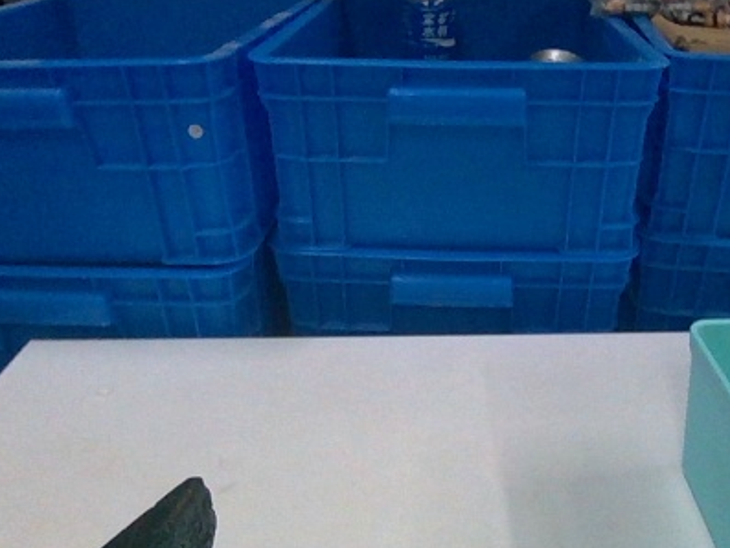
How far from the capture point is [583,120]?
1.830ft

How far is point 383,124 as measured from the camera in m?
0.579

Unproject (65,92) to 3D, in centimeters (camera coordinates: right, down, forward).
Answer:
(-20.4, -12.4, 55.0)

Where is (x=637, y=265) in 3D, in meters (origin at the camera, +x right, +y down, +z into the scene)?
(0.252, -0.008, 0.667)

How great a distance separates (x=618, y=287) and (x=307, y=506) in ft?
1.096

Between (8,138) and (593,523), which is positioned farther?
(8,138)

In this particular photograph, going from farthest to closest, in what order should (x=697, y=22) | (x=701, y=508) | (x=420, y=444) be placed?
1. (x=697, y=22)
2. (x=420, y=444)
3. (x=701, y=508)

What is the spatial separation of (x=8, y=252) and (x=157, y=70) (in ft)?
0.674

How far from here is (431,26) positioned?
0.847m

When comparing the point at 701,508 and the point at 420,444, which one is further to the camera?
the point at 420,444

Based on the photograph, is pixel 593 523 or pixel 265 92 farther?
pixel 265 92

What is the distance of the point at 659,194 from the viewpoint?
2.034 feet

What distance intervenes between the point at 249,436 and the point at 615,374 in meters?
0.269

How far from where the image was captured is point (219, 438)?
50.9cm

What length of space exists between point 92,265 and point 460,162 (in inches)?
11.95

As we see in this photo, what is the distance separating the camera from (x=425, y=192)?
603 mm

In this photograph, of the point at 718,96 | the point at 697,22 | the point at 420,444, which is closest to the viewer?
the point at 420,444

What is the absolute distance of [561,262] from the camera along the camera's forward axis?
61.0 centimetres

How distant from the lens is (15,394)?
1.869ft

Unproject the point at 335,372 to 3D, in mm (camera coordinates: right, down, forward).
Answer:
(-21, 75, 567)

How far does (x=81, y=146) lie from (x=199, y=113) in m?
0.092

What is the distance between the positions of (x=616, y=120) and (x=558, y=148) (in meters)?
0.049

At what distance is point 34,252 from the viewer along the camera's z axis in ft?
2.054
